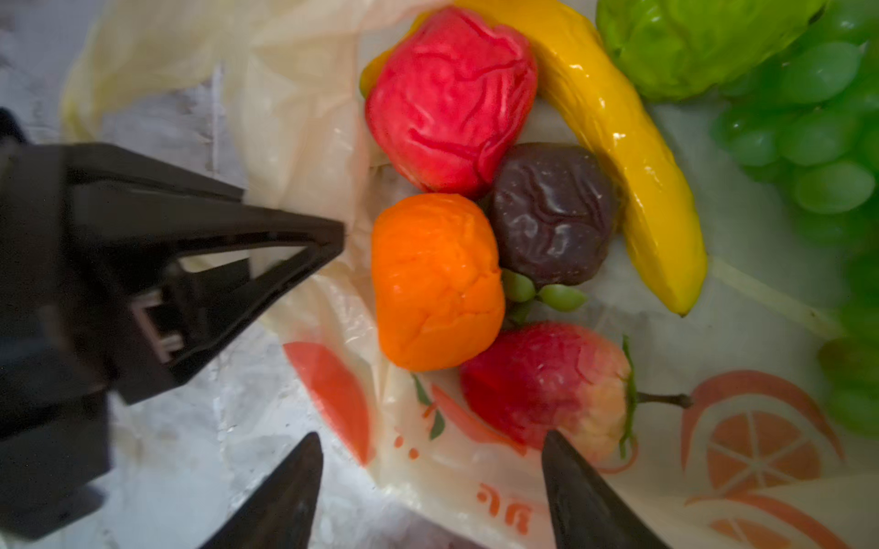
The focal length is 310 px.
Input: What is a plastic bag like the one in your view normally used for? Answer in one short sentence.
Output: It is normally used for carrying or holding items such as shopping.
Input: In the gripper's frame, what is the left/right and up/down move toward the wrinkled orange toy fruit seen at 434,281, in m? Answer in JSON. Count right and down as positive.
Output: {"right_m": 0.000, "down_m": -0.041}
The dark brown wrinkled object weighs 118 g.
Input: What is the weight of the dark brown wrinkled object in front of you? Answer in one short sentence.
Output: The dark brown wrinkled object weighs 118 g.
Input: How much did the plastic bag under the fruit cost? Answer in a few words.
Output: Can't tell from the photo.
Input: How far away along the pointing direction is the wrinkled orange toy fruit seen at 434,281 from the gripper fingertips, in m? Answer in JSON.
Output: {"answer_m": 0.026}
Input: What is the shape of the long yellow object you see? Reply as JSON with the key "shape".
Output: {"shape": "long and curved"}
